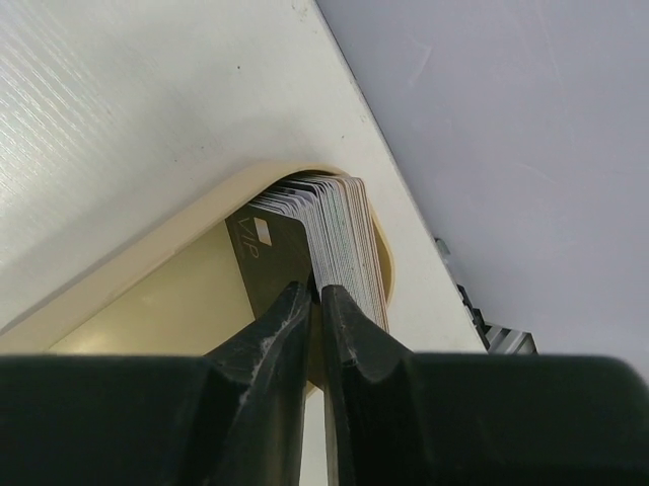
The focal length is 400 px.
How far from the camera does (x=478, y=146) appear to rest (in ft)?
0.844

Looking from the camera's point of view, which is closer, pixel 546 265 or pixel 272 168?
pixel 272 168

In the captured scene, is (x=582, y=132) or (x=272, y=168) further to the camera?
(x=582, y=132)

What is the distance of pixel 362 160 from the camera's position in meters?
0.231

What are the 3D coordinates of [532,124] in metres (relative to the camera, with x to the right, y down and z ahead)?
(0.119, -0.066, 0.223)

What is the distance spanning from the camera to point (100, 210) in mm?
163

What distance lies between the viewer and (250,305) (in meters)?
0.210

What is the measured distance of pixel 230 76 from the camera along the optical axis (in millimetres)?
180

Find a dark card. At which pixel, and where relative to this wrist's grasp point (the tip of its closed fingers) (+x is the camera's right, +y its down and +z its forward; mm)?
[266, 248], offset (-21, -15, 19)

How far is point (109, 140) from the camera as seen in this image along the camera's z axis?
16.0cm

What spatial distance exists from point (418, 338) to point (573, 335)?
14.4 centimetres

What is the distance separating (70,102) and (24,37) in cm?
2.4

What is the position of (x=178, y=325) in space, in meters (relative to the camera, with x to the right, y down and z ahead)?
(-0.068, 0.041, 0.190)

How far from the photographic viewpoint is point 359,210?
15.7 centimetres

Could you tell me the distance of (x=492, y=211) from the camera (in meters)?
0.291

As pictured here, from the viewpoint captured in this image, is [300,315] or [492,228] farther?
[492,228]

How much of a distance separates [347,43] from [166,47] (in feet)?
0.435

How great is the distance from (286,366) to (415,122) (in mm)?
237
